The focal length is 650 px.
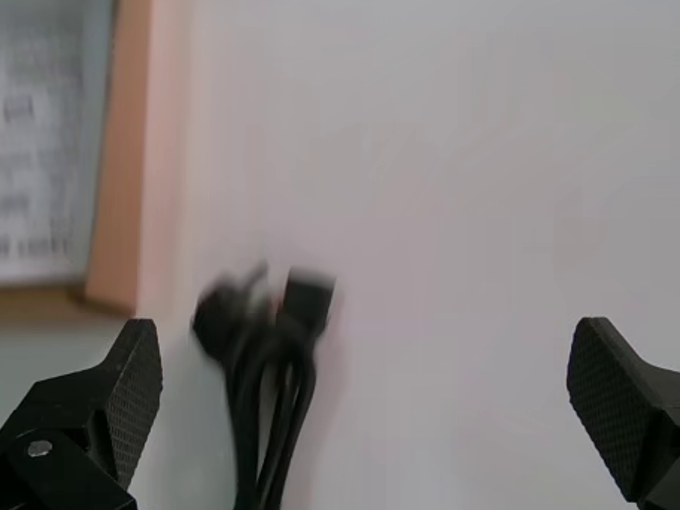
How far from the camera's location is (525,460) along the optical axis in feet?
0.98

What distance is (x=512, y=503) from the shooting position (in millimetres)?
296

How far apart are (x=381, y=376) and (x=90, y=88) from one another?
25.2 cm

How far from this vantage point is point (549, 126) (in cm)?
33.9

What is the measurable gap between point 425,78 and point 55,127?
22.9 centimetres

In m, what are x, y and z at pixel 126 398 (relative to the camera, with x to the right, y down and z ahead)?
(-0.044, 0.030, 0.131)

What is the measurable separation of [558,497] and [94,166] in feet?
1.04

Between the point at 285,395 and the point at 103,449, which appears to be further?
the point at 285,395

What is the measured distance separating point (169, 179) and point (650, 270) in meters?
0.27

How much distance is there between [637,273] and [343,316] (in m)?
0.14

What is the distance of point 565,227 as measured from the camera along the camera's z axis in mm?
324

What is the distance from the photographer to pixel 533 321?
1.028ft

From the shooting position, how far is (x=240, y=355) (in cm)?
33.7

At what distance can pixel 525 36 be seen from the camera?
353 millimetres

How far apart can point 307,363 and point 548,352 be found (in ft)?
0.39

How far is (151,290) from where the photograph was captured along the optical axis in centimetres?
37.6

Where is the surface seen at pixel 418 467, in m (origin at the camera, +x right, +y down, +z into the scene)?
(0.038, 0.104, 0.310)

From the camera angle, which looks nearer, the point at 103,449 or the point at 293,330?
the point at 103,449

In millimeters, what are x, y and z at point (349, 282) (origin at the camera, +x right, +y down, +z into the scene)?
(5, 15, 341)

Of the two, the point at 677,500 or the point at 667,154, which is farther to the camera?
the point at 667,154

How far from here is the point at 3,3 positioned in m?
0.43
